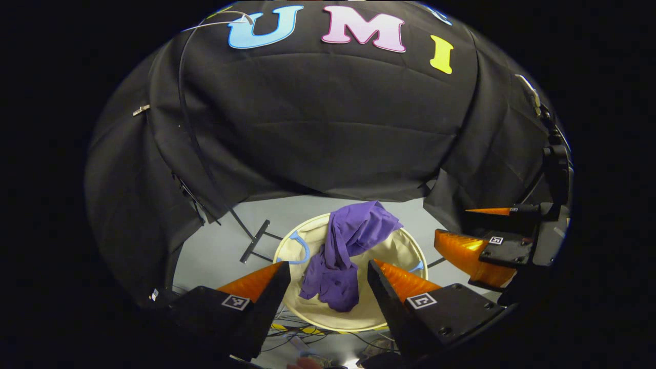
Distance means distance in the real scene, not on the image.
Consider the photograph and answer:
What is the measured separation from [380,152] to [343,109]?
0.339m

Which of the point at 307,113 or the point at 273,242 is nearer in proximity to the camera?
the point at 307,113

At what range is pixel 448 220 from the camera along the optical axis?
0.894 metres

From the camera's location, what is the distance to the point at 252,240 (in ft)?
2.623

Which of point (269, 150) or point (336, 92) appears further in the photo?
point (269, 150)

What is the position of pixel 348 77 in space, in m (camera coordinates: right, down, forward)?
(0.079, -0.489, 0.514)

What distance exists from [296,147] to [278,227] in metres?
0.507

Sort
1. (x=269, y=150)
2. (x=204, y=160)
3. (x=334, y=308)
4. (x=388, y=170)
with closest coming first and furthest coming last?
(x=204, y=160) < (x=334, y=308) < (x=269, y=150) < (x=388, y=170)

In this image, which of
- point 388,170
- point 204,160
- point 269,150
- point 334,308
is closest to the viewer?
point 204,160

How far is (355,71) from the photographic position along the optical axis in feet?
1.614

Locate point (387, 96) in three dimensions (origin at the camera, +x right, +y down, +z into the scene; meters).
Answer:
(0.253, -0.435, 0.567)

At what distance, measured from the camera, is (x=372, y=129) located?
71.1 centimetres

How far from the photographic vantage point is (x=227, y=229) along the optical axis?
87.1cm

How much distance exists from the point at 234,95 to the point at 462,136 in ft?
4.001

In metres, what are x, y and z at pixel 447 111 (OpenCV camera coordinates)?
(0.627, -0.447, 0.607)

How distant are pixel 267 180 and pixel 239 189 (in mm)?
211

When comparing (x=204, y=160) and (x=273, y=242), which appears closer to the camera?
(x=204, y=160)

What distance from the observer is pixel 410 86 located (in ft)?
1.690

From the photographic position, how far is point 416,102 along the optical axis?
584mm

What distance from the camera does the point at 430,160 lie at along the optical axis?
900 mm

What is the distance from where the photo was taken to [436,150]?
83.9 cm

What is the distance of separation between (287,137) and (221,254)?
85.0 centimetres

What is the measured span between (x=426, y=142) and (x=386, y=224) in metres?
0.677
